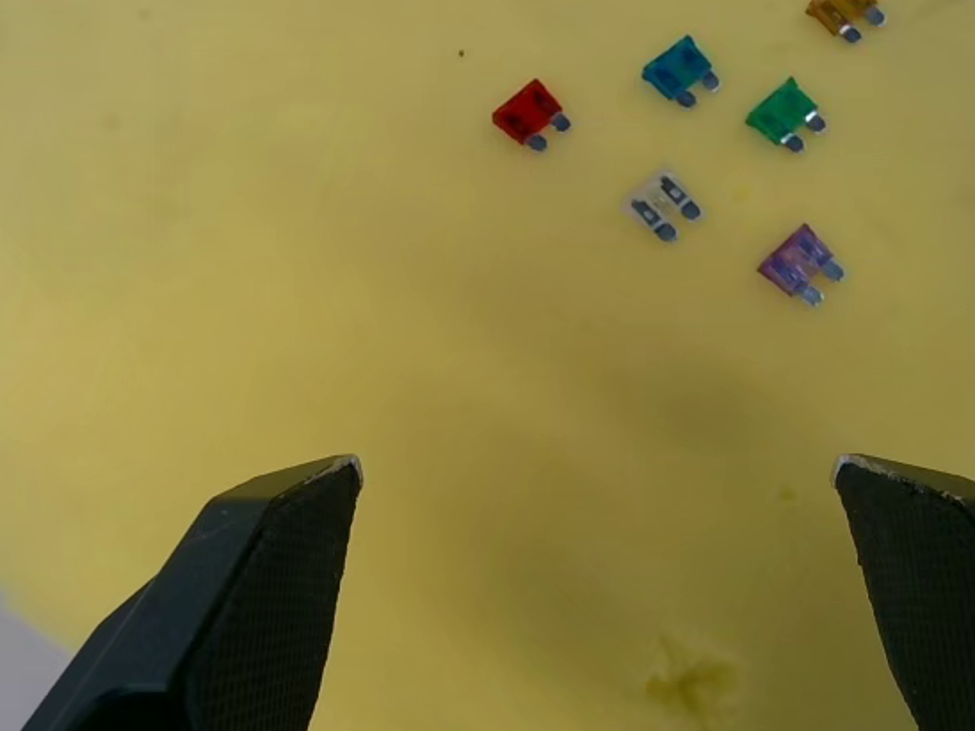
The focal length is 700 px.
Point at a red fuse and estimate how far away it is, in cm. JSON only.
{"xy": [529, 114], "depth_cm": 21.1}
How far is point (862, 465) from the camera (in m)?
0.09
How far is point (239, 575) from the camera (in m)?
0.07
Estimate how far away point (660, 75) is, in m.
0.21
